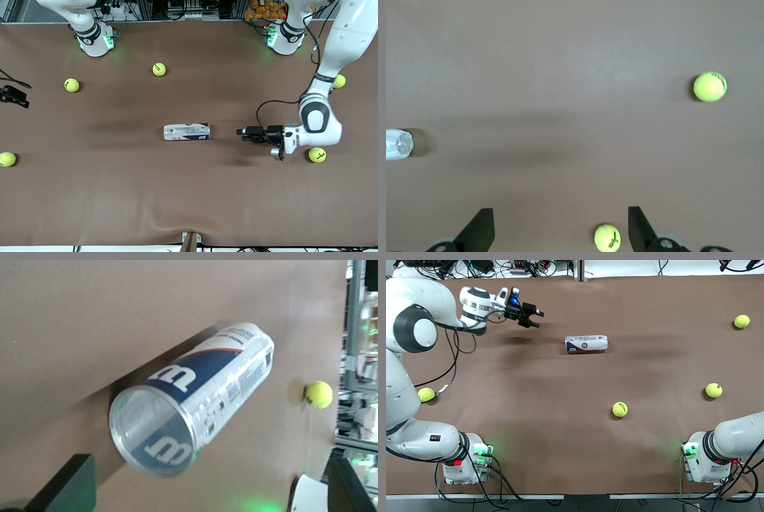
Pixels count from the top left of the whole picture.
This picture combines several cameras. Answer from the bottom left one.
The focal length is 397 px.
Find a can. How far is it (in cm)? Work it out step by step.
Position in the image: (192, 397)
Opposite edges: (174, 361), (218, 433)
Size in pixels = sqrt((218 - 174)^2 + (433 - 361)^2) = 84 px
Physical size ≈ 6.9 cm
Distance = focal length * physical size / size in pixels = 397 * 6.9 / 84 = 32.6 cm
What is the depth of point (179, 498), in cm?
43.0
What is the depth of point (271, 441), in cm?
74.3
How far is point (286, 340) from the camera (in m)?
0.775
